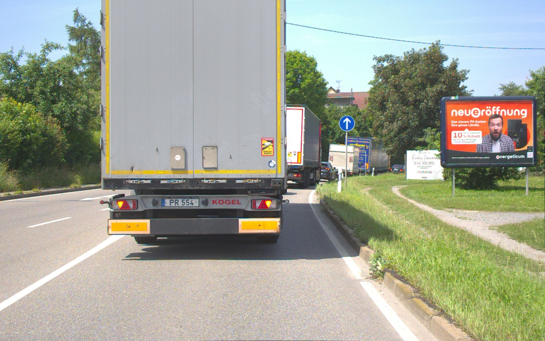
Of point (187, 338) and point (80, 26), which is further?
point (80, 26)

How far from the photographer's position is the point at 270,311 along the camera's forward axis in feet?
30.2

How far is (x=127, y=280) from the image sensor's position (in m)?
11.6

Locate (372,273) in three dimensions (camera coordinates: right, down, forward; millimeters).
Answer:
(1276, 1325, 12201)

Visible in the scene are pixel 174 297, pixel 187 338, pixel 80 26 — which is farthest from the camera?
pixel 80 26

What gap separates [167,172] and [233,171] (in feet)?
2.93

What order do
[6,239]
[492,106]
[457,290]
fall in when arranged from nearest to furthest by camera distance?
[457,290] < [6,239] < [492,106]

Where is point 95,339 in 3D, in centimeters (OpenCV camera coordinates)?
(-143, 140, 794)

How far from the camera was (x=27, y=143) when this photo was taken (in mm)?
35946

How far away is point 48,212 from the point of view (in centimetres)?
2402

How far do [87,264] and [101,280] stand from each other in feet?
4.74

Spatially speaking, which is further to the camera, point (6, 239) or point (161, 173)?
point (6, 239)

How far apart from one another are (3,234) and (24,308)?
8.79 m

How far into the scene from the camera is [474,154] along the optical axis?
129ft

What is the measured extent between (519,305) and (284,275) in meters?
4.62

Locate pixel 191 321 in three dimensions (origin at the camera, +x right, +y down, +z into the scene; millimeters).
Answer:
(-711, 1382, 8759)

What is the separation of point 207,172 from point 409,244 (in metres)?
3.13

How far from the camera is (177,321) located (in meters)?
8.66

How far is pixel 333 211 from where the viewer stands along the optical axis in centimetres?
2505

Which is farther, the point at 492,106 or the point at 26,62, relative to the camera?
the point at 26,62

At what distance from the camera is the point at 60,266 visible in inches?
508

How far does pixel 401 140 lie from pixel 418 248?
168 feet

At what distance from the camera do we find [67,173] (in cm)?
4124
